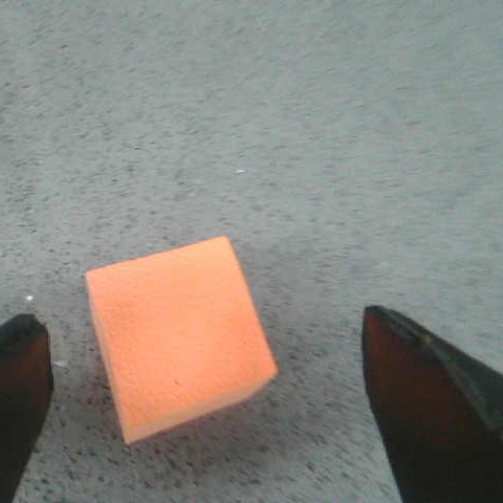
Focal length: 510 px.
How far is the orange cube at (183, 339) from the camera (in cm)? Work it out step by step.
Real span: about 6.2 cm
Edges: (160, 252), (203, 412)
Span in pixels = sqrt((203 - 160)^2 + (412 - 252)^2) = 166 px
Distance = focal length * real span / span in pixels = 510 * 6.2 / 166 = 19.0 cm
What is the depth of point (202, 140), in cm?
30.9
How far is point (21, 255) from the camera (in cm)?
25.9
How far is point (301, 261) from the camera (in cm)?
28.2
